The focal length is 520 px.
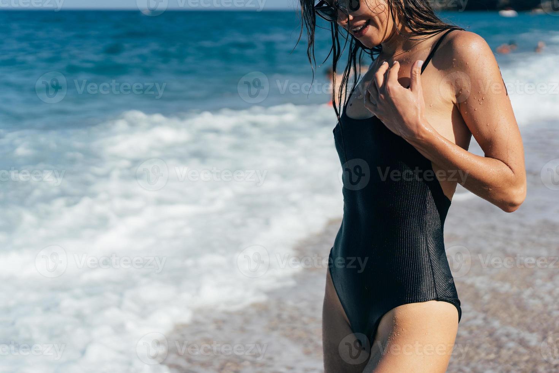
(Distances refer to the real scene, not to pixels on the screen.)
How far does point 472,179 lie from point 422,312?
1.38 feet

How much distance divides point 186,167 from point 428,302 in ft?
21.6

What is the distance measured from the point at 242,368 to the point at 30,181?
4818 millimetres

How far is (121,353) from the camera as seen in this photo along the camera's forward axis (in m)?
3.63

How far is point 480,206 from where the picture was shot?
588 cm

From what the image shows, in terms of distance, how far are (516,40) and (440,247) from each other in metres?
32.5

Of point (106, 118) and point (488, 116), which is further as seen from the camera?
point (106, 118)

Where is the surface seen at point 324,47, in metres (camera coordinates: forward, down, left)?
(29.95, -7.94, -2.58)

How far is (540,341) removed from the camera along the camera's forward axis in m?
3.48

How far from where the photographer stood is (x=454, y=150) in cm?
143

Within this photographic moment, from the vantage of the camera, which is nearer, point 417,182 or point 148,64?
point 417,182

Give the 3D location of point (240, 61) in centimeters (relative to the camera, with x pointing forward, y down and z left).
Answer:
(2400, -572, 179)

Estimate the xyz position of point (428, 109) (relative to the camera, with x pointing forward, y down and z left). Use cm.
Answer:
(152, -22, -43)

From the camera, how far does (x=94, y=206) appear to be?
245 inches

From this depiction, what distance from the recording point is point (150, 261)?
4945mm

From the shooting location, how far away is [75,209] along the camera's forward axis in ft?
20.0

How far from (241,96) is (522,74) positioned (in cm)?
836

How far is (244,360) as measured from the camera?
3502mm

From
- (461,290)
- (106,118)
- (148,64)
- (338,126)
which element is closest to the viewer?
(338,126)

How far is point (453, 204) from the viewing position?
19.7ft

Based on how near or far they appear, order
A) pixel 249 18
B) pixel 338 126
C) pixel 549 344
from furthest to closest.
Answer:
pixel 249 18 > pixel 549 344 > pixel 338 126

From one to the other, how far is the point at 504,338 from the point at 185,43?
92.8 feet
